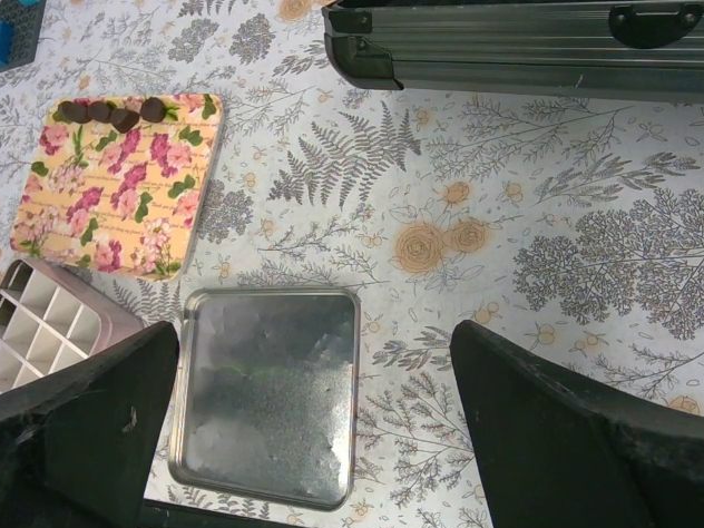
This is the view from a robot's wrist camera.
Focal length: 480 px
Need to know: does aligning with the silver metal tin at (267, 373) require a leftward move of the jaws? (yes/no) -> yes
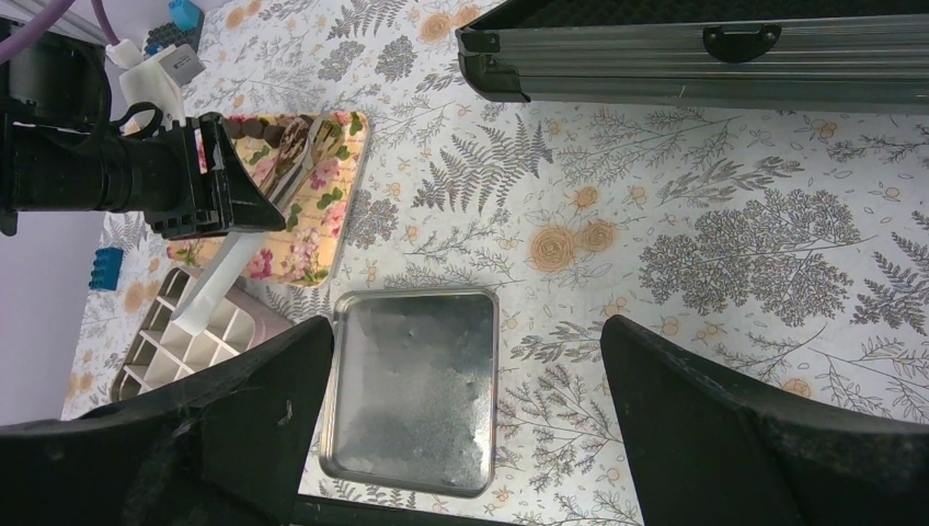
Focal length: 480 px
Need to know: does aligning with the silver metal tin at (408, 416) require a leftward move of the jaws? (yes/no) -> yes
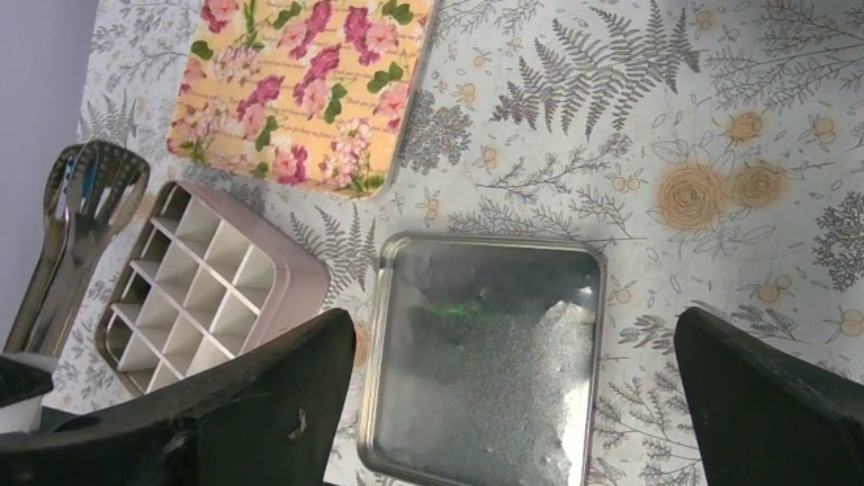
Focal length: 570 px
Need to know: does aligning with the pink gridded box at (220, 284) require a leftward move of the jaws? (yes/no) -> yes
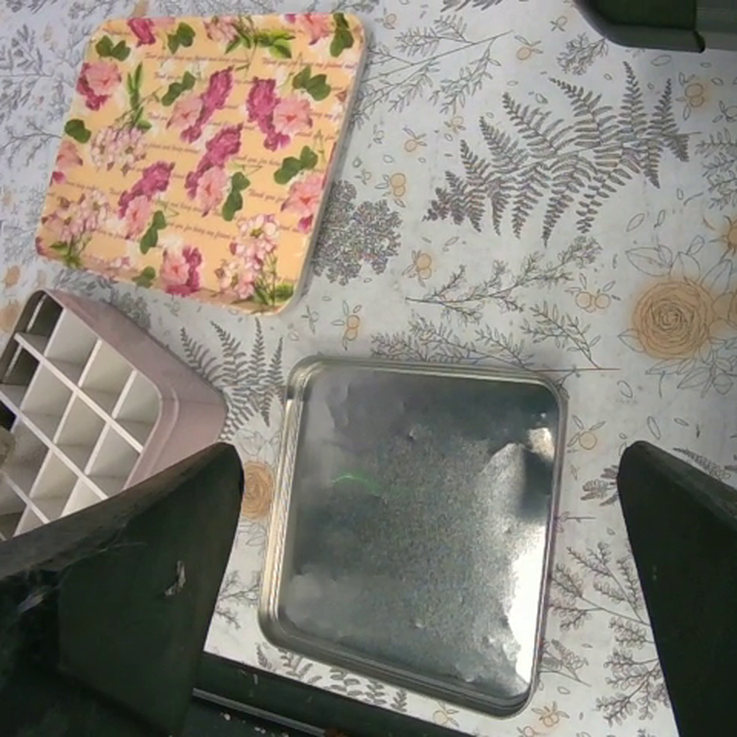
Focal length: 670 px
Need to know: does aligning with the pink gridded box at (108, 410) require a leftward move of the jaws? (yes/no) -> yes
